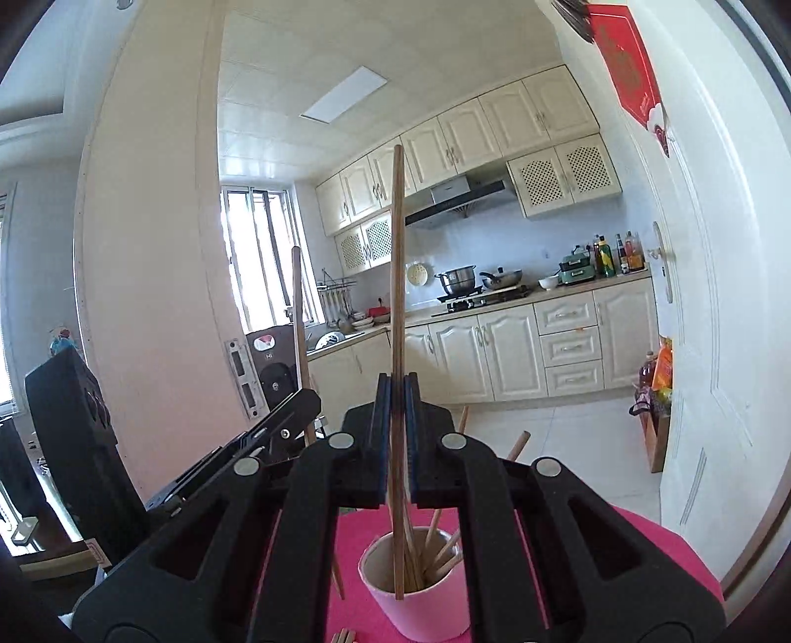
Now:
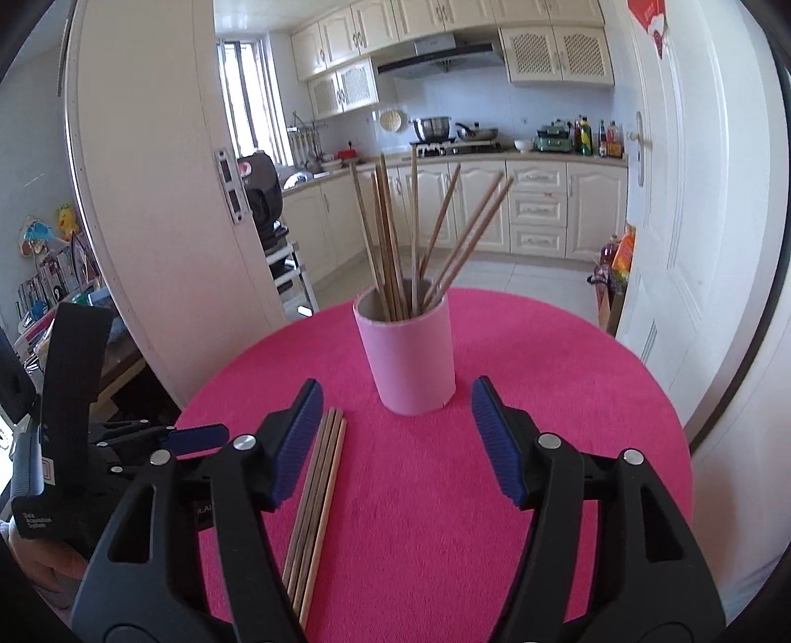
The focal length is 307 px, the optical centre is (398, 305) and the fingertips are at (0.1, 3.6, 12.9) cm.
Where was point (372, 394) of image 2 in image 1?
[387, 620]
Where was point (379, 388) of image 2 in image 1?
[394, 621]
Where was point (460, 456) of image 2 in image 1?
out of view
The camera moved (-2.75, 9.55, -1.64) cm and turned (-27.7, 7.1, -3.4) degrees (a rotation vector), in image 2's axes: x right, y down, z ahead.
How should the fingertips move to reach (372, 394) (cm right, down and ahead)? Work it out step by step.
Same point in image 1: (387, 620)
Lens distortion: too large to triangulate
Depth ≈ 30.7 cm
Right of the camera ≈ -2.7 cm
Down from the camera ≈ 9.3 cm
From the fingertips = (right, down, depth) - fingertips = (-2.7, 9.3, 30.7) - (0.1, 3.6, 12.9) = (-2.8, 5.7, 17.8) cm
Between the fingers? no
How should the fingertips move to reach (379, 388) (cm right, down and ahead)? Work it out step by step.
Same point in image 1: (394, 621)
Lens distortion: too large to triangulate
Depth ≈ 28.1 cm
Right of the camera ≈ -1.7 cm
Down from the camera ≈ 7.9 cm
From the fingertips = (right, down, depth) - fingertips = (-1.7, 7.9, 28.1) - (0.1, 3.6, 12.9) = (-1.8, 4.3, 15.2) cm
Between the fingers? no
